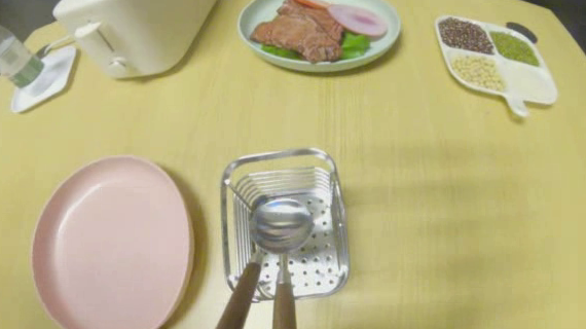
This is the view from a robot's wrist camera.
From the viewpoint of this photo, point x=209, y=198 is 31.9 cm away.
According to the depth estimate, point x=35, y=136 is 40.4 cm from the camera.
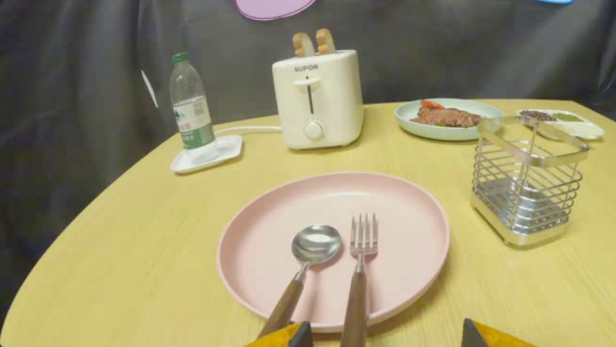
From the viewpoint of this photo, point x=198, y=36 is 83.9 cm away.
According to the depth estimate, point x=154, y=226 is 39.6 cm from the camera.
